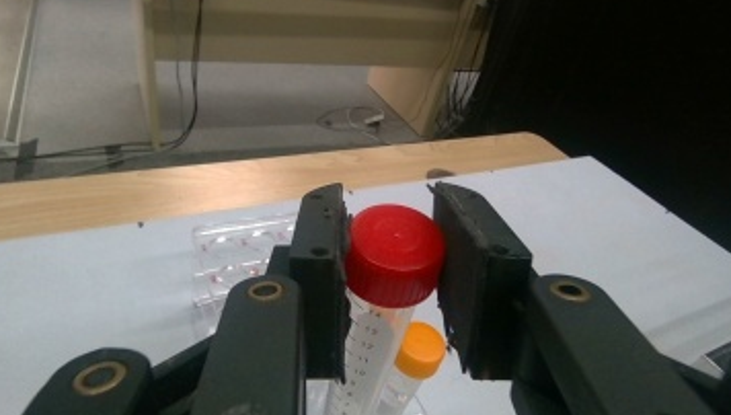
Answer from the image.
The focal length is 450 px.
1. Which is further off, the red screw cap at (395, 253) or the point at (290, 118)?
The farther one is the point at (290, 118).
